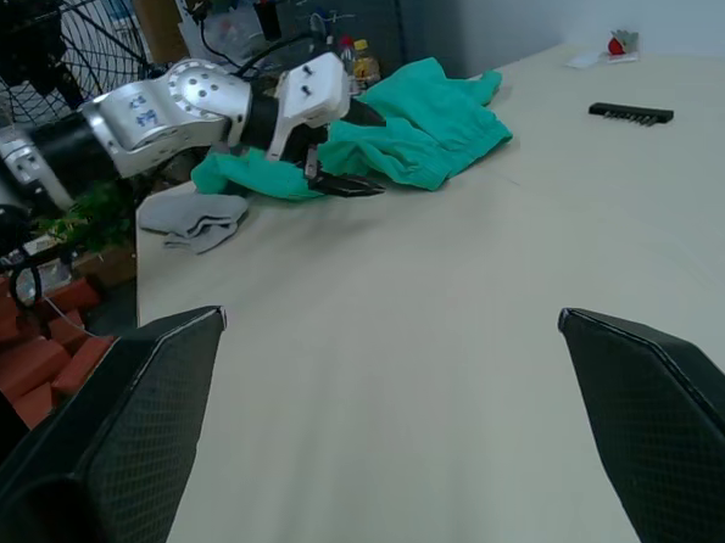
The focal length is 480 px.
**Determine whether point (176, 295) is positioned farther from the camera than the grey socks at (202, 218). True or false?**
false

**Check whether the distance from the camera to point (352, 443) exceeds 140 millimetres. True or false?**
true

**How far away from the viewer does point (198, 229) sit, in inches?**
22.0 inches

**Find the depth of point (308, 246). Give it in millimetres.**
491 millimetres

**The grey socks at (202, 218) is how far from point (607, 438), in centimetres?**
54.7 centimetres

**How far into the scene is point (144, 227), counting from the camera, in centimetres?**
62.3 centimetres

